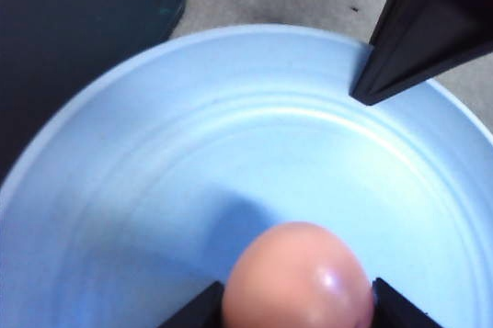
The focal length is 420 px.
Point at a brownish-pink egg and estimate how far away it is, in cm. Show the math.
Location: (299, 300)
Endpoints: (223, 317), (373, 315)
Apparent span = √((373 − 223)² + (317 − 315)²) = 150 px
Actual span ≈ 3.9 cm
Depth = focal length × actual span ÷ apparent span = 420 × 3.9 ÷ 150 = 10.9 cm
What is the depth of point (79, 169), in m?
0.142
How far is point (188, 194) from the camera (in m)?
0.180
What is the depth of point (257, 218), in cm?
18.8
